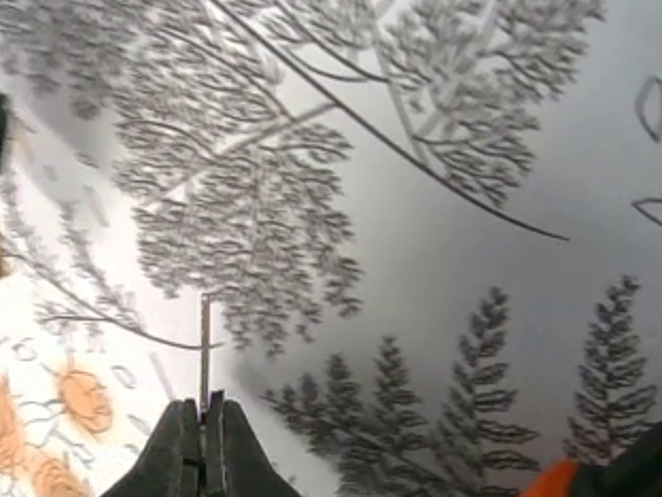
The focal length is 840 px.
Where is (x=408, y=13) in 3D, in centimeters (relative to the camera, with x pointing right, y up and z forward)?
(1.0, 3.2, 11.9)

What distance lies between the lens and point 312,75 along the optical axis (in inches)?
5.17

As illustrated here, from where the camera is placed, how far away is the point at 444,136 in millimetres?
120

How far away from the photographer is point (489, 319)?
12.3 centimetres

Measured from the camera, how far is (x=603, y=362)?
0.114 metres

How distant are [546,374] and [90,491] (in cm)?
13.3

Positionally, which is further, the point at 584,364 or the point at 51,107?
the point at 51,107

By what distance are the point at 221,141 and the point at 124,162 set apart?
0.028m

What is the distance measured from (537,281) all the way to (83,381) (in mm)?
119

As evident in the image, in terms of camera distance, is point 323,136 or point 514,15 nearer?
point 514,15

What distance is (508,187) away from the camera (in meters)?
0.116

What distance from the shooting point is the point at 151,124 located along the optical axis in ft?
0.512

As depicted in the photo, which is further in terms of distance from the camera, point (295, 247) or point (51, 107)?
point (51, 107)

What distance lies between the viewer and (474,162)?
11.8 cm

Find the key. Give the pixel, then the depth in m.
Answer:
(204,355), 0.164 m

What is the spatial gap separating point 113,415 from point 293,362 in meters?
0.063

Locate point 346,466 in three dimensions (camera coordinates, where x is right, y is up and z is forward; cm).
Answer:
(0.3, -3.9, 14.7)

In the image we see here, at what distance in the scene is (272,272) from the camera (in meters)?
0.146
